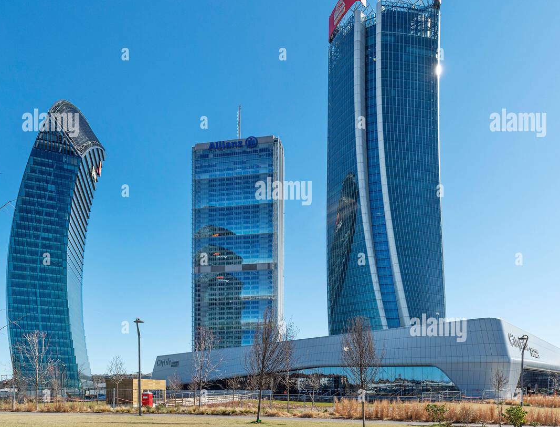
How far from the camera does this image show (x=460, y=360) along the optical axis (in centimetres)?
7172

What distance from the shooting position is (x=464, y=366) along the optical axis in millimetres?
71402

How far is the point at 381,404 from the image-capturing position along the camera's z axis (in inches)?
1560

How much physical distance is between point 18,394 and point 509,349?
60.4 meters

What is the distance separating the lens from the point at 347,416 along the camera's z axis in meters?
35.3

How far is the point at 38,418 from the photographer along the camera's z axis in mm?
33726

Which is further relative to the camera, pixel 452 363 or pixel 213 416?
pixel 452 363

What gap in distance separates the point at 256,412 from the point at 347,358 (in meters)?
19.1

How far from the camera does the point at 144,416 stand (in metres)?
36.9

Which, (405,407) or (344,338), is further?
(344,338)

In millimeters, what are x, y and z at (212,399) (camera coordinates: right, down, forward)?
(-7120, 19619, 59713)

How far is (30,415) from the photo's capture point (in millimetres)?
39267

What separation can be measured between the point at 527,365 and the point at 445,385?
474 inches

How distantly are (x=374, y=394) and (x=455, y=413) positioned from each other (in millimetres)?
47108

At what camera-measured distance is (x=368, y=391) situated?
77.5m

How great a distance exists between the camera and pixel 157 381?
2335 inches

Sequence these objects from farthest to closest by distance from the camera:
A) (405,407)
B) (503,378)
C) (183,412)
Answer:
(503,378), (183,412), (405,407)

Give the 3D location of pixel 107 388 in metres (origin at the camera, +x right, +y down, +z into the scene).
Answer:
(-16.73, 16.99, 55.03)

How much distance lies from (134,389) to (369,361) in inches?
929

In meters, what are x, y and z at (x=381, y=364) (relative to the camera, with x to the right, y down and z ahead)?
(13.59, 20.19, 75.90)

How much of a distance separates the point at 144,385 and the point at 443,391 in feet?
126

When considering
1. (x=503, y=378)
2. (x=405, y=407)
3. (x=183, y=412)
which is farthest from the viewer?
(x=503, y=378)

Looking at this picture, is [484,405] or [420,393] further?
[420,393]
